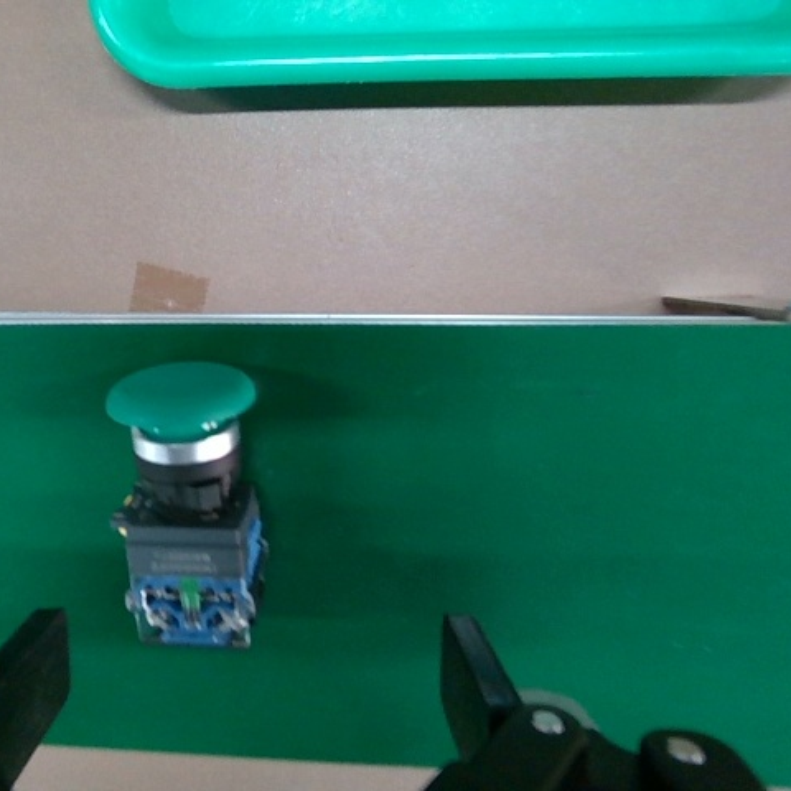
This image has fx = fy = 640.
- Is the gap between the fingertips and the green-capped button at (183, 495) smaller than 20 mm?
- no
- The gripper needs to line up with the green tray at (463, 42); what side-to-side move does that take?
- right 65 mm
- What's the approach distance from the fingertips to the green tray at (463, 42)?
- 66 mm
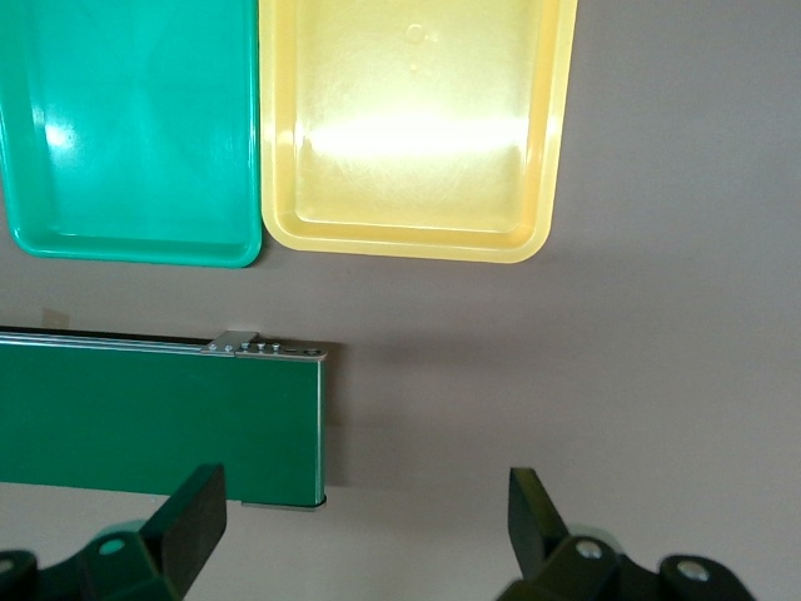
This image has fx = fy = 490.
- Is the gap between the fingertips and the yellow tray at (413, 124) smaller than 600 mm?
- yes
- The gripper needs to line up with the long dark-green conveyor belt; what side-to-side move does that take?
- left 227 mm
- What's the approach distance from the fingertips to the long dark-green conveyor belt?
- 288 mm
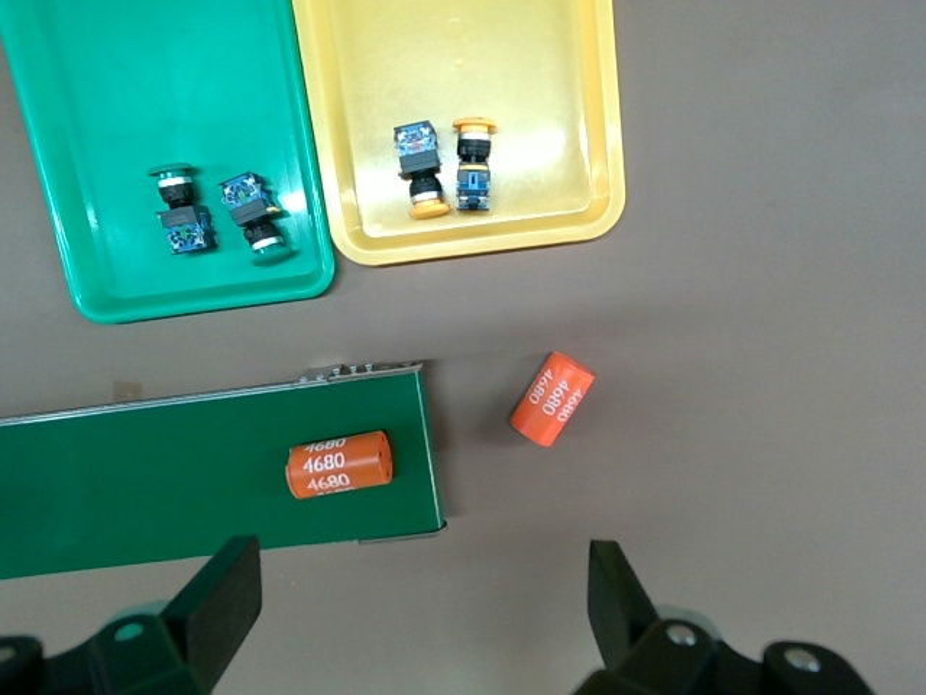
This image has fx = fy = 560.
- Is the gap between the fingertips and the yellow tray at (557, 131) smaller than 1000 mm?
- yes
